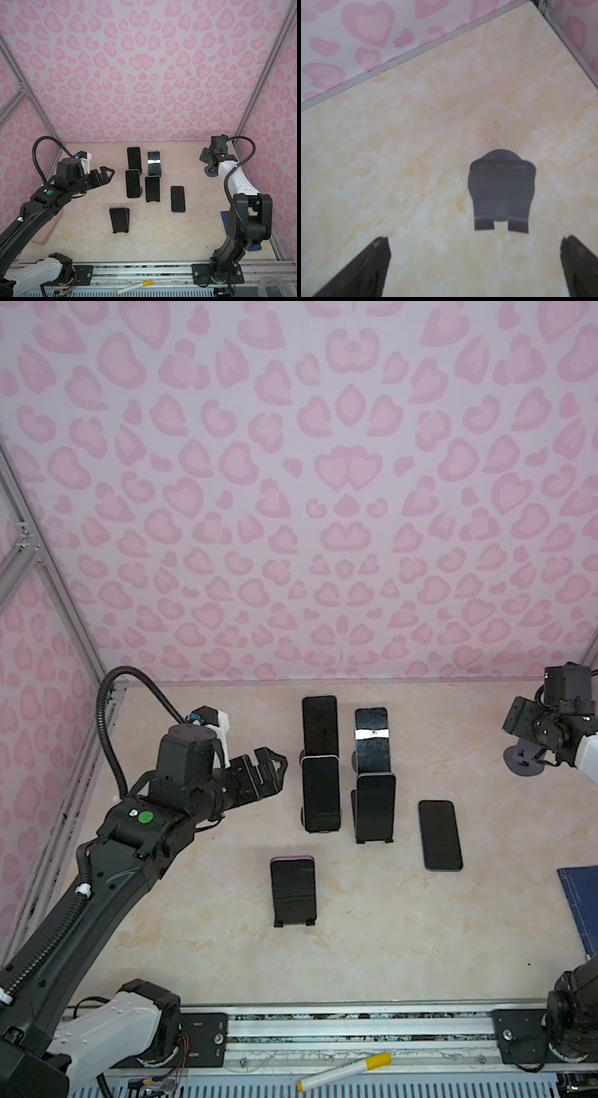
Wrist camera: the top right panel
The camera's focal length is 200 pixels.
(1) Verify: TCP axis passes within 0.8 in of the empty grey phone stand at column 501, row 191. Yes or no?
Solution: no
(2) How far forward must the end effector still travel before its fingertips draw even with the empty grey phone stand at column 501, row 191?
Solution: The forward distance from the fingertips along the tool axis to the empty grey phone stand at column 501, row 191 is 8.2 cm.
